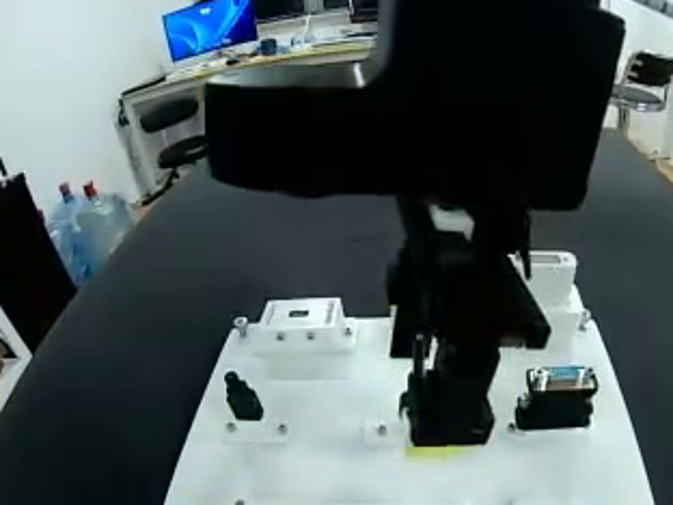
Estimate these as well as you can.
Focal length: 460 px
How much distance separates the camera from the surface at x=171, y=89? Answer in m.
Approx. 2.48 m

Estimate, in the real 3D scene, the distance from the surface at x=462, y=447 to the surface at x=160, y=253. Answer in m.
Approx. 0.38 m

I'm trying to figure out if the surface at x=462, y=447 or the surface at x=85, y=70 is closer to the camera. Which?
The surface at x=462, y=447

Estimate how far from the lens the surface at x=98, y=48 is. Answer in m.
Approx. 2.23 m

